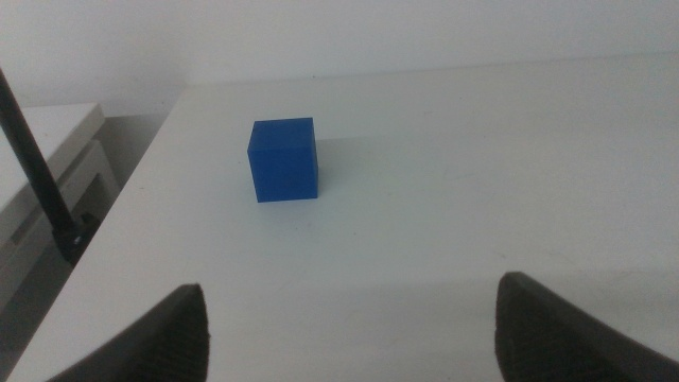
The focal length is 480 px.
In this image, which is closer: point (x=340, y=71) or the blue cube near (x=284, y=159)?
The blue cube near (x=284, y=159).
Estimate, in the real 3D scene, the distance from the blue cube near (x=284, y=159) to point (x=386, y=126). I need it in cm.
16.1 centimetres.
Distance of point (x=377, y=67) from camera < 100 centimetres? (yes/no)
Yes.
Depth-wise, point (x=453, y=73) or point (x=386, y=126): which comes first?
Point (x=386, y=126).
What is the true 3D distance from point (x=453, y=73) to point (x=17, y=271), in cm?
50.7 centimetres.
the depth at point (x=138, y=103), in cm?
62.2 centimetres.
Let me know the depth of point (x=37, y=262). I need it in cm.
43.2 centimetres.
